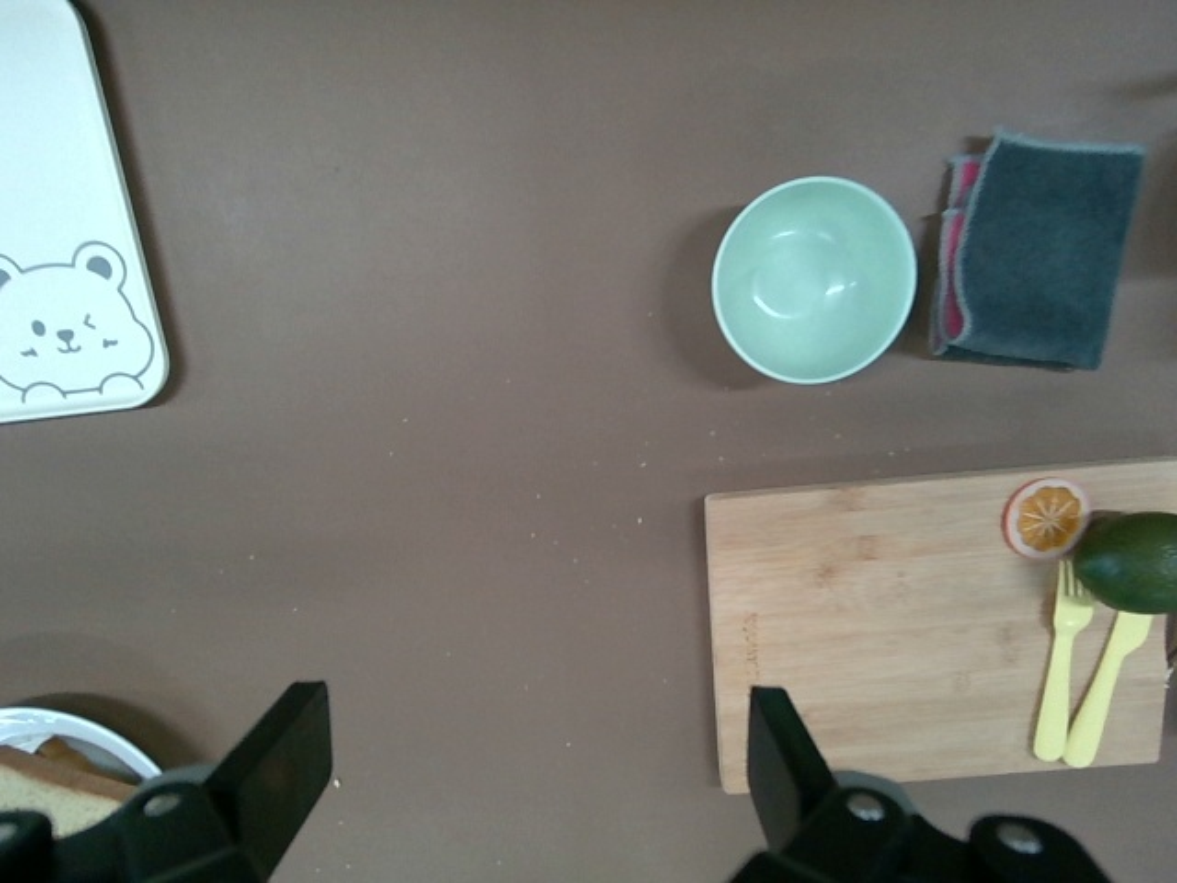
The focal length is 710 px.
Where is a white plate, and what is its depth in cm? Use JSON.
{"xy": [107, 744], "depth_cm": 52.2}
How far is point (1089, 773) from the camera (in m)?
0.544
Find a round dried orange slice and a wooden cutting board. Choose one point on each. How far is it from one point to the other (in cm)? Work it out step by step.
Round dried orange slice: pixel (1043, 523), depth ≈ 48.4 cm
Wooden cutting board: pixel (879, 598), depth ≈ 50.3 cm
Difference in the image plane ≈ 11.9 cm
Depth difference = 50.3 - 48.4 = 1.9 cm
Total distance = √(difference in the image plane² + depth difference²) = √(11.9² + 1.9²) = 12.1 cm
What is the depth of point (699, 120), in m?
0.449
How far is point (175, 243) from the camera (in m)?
0.471
